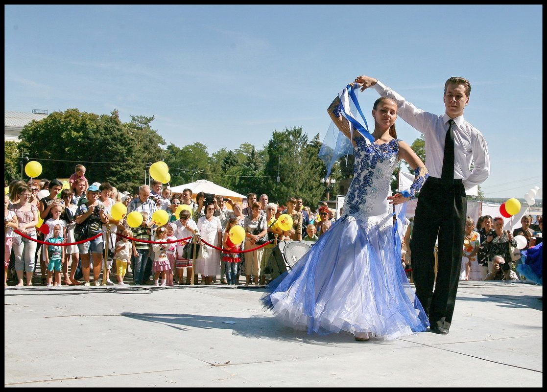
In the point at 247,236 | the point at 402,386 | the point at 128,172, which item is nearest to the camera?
the point at 402,386

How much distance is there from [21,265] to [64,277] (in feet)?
3.19

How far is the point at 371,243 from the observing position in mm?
5086

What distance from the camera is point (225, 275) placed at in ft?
34.1

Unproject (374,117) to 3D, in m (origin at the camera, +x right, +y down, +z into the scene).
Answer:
(0.99, -0.77, 5.36)

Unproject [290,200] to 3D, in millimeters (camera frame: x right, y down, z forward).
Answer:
(374, 107, 11945)

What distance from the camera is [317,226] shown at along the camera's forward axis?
1339 centimetres

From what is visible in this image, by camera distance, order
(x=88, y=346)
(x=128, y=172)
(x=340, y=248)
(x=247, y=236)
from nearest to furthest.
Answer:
(x=88, y=346)
(x=340, y=248)
(x=247, y=236)
(x=128, y=172)

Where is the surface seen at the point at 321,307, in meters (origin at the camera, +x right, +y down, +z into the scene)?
(0.42, 0.98, 4.82)

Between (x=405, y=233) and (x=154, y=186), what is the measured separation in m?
5.24

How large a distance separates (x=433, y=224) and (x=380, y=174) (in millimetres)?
843

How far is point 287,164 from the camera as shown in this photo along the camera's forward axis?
72.5 metres

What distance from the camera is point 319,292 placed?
16.2 feet

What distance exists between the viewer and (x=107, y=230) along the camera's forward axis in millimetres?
8883

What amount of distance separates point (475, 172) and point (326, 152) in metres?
1.49

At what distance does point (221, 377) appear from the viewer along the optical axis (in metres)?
3.45

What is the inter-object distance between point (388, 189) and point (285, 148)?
225ft

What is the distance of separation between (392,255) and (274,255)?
12.4 ft

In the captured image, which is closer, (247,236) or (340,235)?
(340,235)

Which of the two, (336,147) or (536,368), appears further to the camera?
(336,147)

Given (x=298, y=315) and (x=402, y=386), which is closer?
(x=402, y=386)

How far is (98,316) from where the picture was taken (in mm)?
5484

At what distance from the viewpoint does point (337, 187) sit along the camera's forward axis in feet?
240
